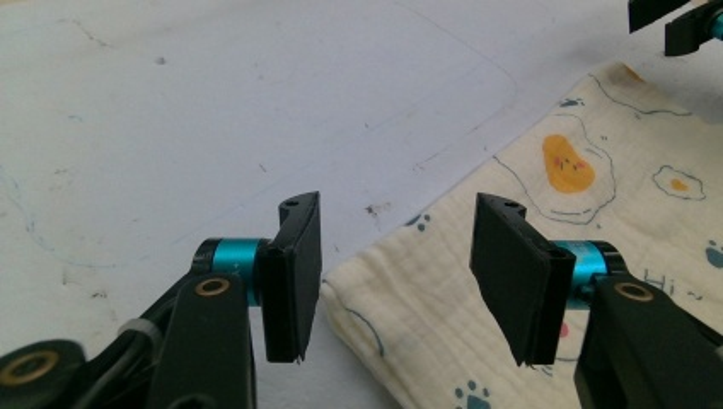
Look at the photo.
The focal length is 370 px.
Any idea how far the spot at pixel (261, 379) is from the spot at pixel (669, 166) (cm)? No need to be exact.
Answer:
27cm
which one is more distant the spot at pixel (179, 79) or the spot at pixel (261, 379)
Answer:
the spot at pixel (179, 79)
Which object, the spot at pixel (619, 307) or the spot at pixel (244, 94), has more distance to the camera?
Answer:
the spot at pixel (244, 94)
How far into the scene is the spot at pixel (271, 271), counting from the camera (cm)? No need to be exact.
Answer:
7cm
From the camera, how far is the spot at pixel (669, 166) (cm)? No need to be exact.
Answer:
24cm
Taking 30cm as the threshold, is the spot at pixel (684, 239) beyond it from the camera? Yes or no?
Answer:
no
